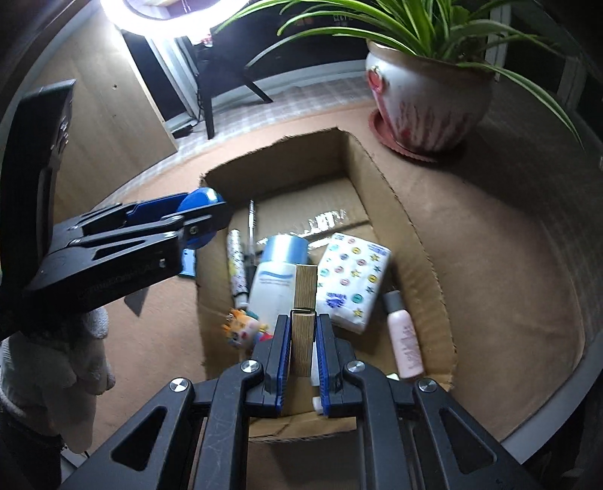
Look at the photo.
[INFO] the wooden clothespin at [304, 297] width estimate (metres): 0.011
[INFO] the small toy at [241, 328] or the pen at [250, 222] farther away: pen
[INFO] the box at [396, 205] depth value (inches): 6.7
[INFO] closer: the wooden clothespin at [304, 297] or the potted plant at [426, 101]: wooden clothespin
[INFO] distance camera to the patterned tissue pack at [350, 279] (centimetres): 17.7
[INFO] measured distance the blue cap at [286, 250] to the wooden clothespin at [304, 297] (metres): 0.094
